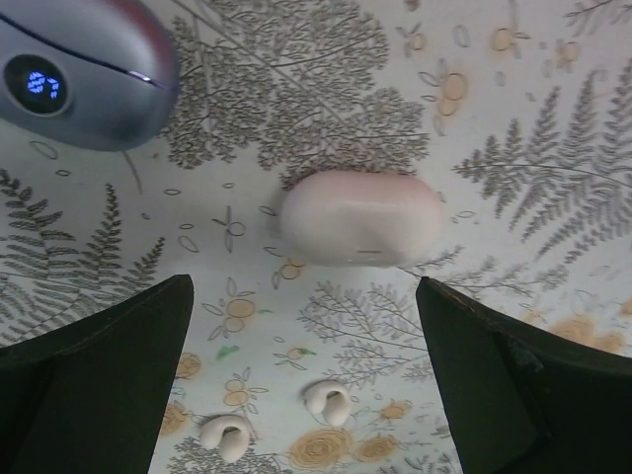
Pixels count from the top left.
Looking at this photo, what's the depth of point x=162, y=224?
15.4cm.
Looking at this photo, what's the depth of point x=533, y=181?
18.4cm.
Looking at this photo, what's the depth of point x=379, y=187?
14.5cm.
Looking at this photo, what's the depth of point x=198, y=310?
17.7cm.
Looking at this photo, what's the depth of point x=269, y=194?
15.8cm.
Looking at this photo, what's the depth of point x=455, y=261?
19.7cm.
